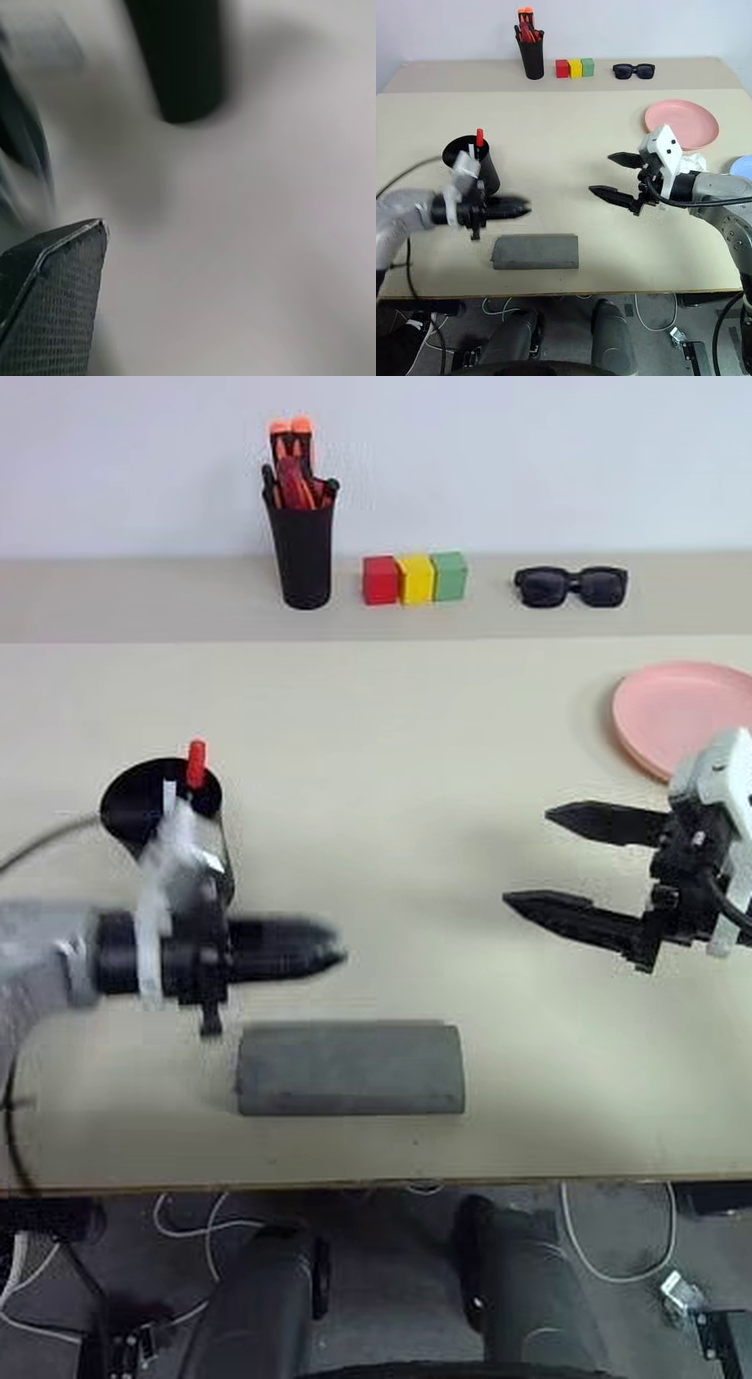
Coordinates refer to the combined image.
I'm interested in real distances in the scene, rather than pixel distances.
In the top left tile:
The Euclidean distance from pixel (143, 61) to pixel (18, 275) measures 25.9 cm.
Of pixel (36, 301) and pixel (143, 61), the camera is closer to pixel (36, 301).
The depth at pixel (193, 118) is 33.5 cm.
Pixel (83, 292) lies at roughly 9.0 cm from the camera.
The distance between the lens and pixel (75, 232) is 8.9 cm.
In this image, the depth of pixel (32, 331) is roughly 6.9 cm.
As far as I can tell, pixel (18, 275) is 7.2 cm from the camera.
